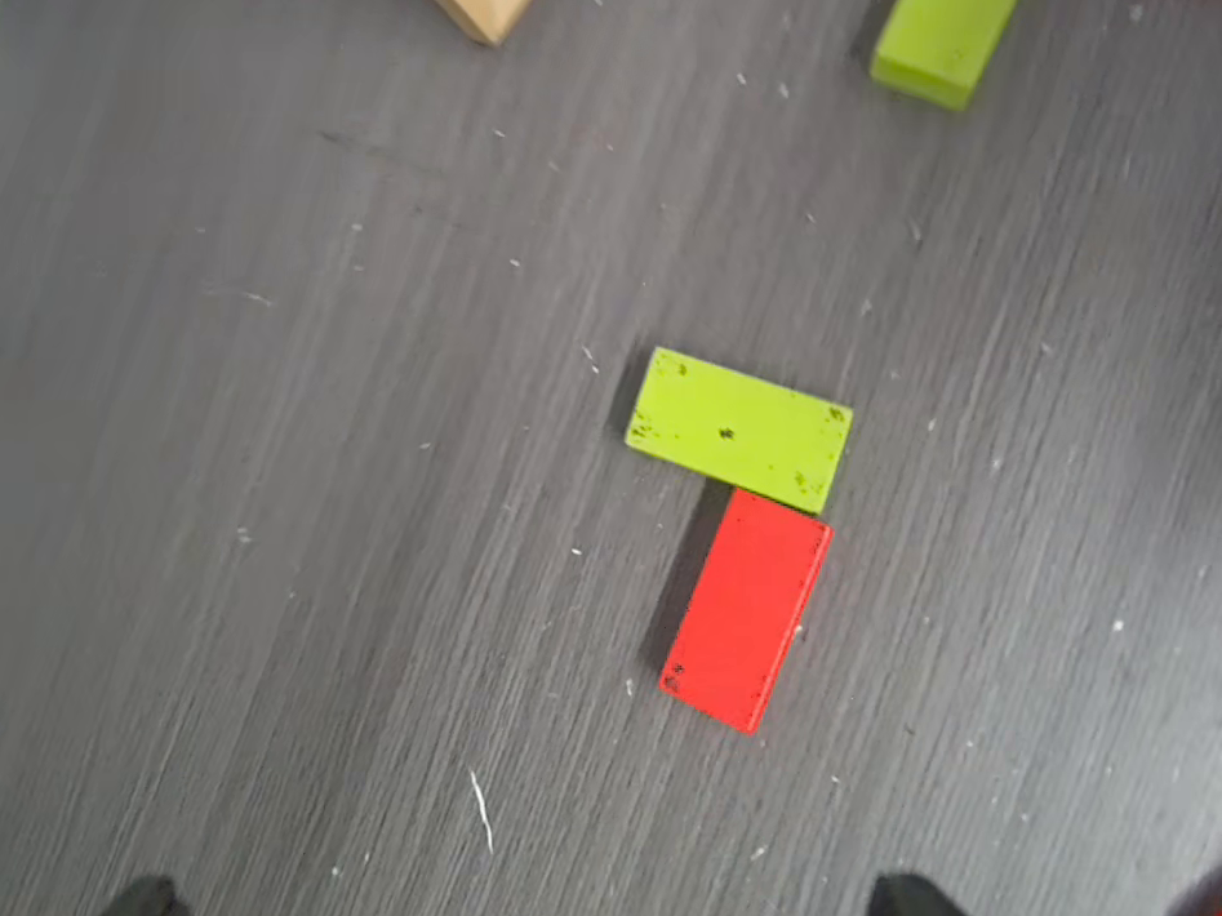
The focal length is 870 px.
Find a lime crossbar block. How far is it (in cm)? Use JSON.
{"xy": [734, 426], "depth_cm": 25.2}
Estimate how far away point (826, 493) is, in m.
0.243
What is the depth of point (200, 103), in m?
0.344
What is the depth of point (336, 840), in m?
0.290
